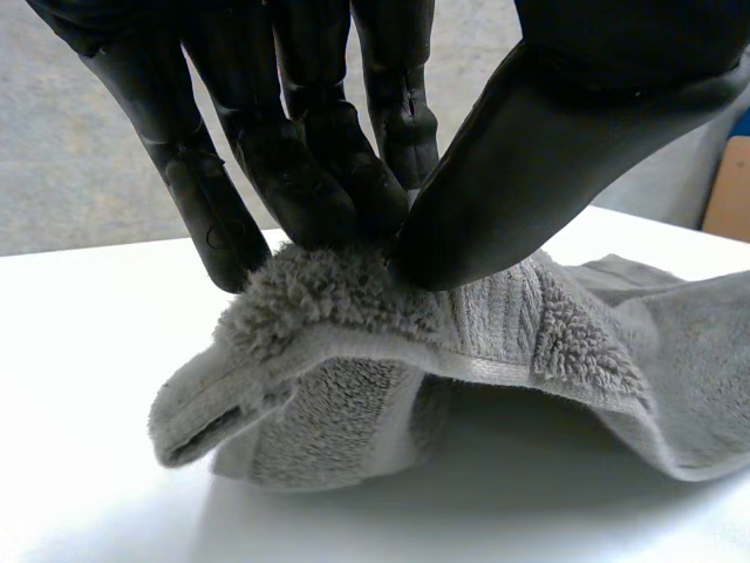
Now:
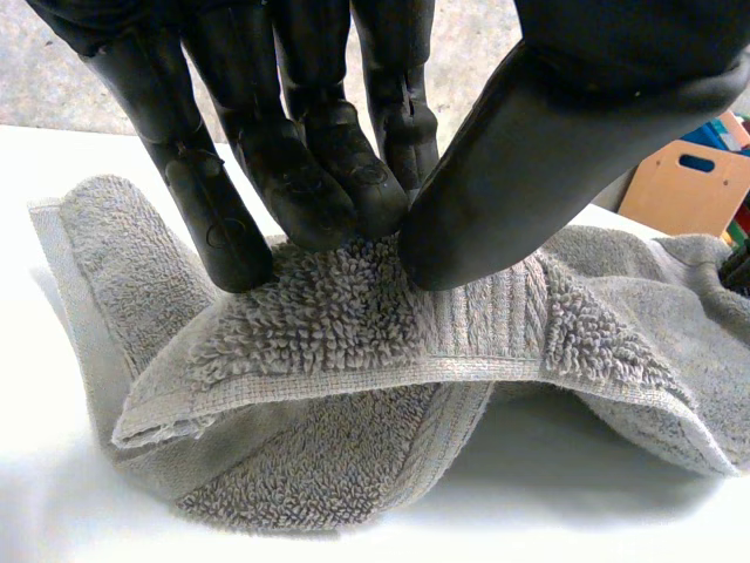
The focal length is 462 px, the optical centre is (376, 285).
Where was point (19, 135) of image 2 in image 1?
[145, 250]
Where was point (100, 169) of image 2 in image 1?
hidden
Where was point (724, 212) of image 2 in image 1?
out of view
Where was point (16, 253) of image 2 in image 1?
[162, 357]
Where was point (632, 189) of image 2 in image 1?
[716, 196]
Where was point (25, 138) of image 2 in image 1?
[150, 252]
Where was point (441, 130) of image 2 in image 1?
hidden
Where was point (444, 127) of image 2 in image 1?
hidden
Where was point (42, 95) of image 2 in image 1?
[159, 214]
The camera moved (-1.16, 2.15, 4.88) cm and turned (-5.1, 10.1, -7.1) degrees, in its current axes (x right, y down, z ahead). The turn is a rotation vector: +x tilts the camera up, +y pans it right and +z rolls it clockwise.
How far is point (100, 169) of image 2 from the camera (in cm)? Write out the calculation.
In image 1: hidden, so can't triangulate
Estimated depth ≈ 48.2 cm
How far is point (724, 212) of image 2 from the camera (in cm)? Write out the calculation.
In image 1: out of view, so can't triangulate
Estimated depth ≈ 116.5 cm
